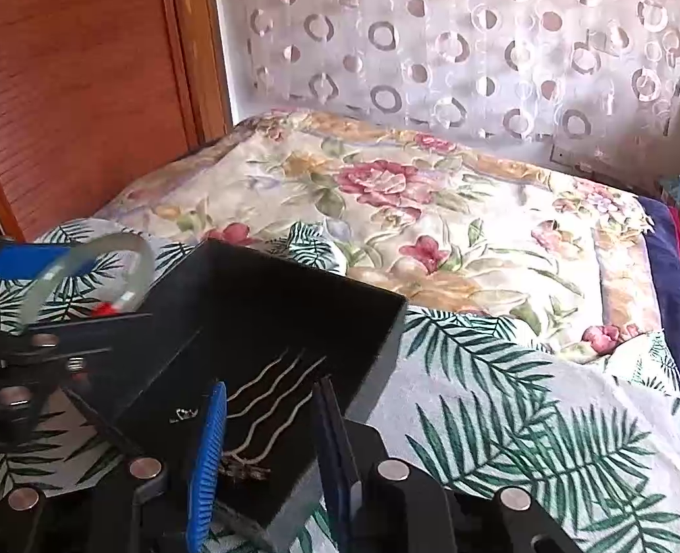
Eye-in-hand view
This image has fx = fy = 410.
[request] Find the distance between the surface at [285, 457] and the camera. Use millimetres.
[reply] ~185 millimetres
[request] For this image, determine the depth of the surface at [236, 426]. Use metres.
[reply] ~0.197 metres
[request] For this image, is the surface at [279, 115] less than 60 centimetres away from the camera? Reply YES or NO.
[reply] NO
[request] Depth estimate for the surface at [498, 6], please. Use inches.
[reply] ~54.6 inches
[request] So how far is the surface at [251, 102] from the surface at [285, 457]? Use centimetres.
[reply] ~226.5 centimetres
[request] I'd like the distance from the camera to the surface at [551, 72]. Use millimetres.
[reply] ~1474 millimetres
